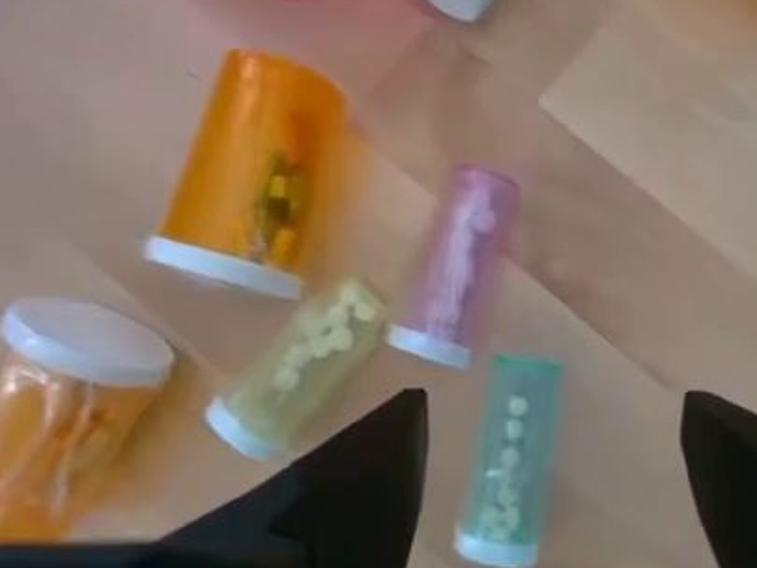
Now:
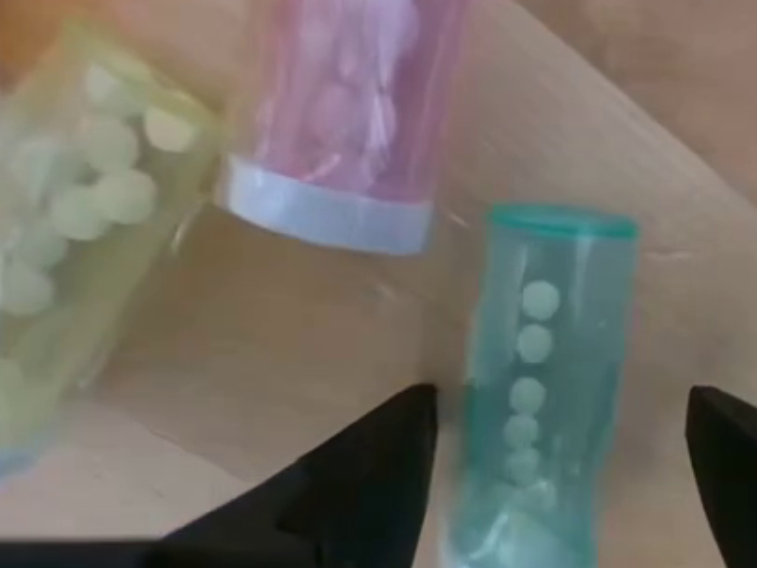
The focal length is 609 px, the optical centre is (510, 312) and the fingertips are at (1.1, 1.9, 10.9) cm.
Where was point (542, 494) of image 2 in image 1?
[512, 515]
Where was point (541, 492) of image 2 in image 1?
[511, 514]
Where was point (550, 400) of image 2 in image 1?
[521, 462]
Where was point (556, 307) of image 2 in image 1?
[525, 409]
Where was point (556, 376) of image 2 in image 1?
[524, 448]
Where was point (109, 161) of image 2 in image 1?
[336, 324]
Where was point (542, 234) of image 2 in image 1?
[519, 367]
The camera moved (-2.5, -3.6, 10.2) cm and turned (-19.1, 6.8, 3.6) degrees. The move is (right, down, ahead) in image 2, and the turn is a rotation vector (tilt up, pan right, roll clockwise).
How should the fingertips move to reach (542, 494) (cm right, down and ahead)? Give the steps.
Same point in image 1: (512, 515)
Lens distortion: small
Corrected for the turn = (512, 515) rotated by (19.1, -6.8, -3.6) degrees = (447, 307)
Disparity in y = 307 - 494 = -187 px
Pixels from centre = 307 - 312 = -5 px
Depth = (focal length · move down - pixels from centre · move ahead) / disparity = (609 · (-3.6) - (-5) · 10.2) / (-187) = (-2192.4 - (-51)) / (-187) = -2141.4 / (-187) = 11.5 cm
Right of the camera = (x - centre x) · depth / focal length = (542 - 510) · 11.5 / 609 = 0.6 cm
Down from the camera = (y - centre y) · depth / focal length = (494 - 312) · 11.5 / 609 = 3.4 cm
Offset = (right, down, depth) - fingertips = (0.6, 3.4, 11.5) - (1.1, 1.9, 10.9) = (-0.5, 1.5, 0.6) cm
Would the fingertips close on that exact spot? maybe
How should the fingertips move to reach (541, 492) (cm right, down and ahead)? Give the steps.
Same point in image 1: (511, 514)
Lens distortion: small
Corrected for the turn = (511, 514) rotated by (19.1, -6.8, -3.6) degrees = (445, 306)
Disparity in y = 306 - 492 = -186 px
Pixels from centre = 306 - 312 = -6 px
Depth = (focal length · move down - pixels from centre · move ahead) / disparity = (609 · (-3.6) - (-6) · 10.2) / (-186) = (-2192.4 - (-61.2)) / (-186) = -2131.2 / (-186) = 11.5 cm
Right of the camera = (x - centre x) · depth / focal length = (541 - 510) · 11.5 / 609 = 0.6 cm
Down from the camera = (y - centre y) · depth / focal length = (492 - 312) · 11.5 / 609 = 3.4 cm
Offset = (right, down, depth) - fingertips = (0.6, 3.4, 11.5) - (1.1, 1.9, 10.9) = (-0.5, 1.5, 0.6) cm
Would the fingertips close on that exact spot? maybe
